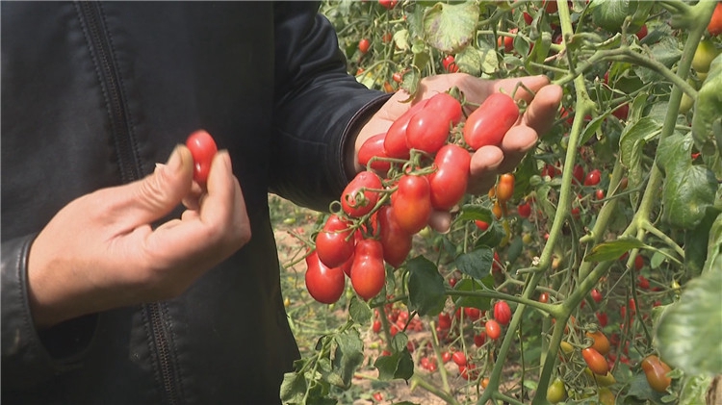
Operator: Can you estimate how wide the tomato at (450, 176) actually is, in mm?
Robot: 22 mm.
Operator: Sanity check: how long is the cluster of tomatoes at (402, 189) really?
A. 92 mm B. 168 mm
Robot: B
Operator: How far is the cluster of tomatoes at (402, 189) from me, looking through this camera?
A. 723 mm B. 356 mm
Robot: A
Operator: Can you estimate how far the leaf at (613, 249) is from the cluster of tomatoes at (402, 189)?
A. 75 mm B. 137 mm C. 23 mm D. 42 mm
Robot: B
